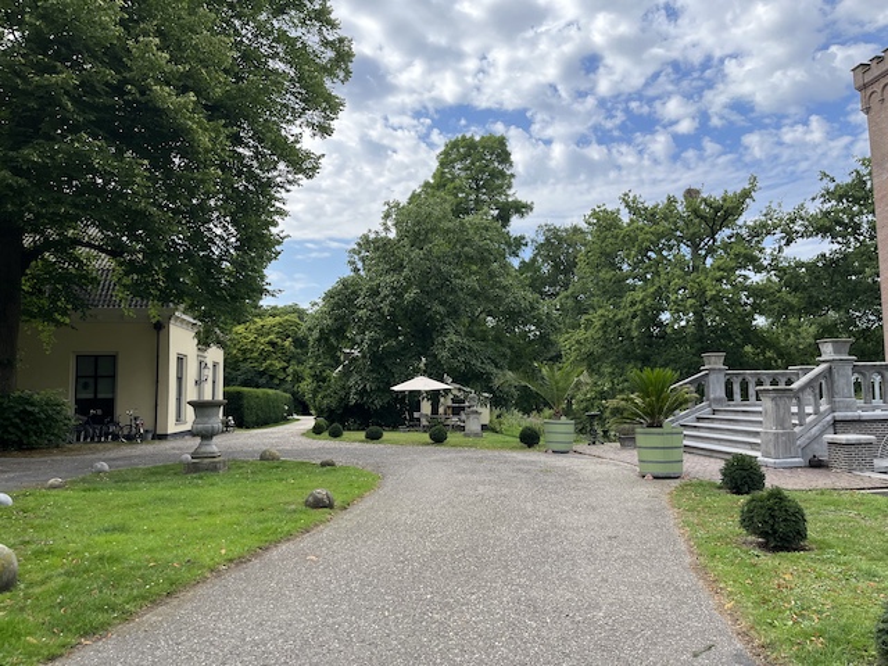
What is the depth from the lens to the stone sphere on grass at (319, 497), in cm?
791.0
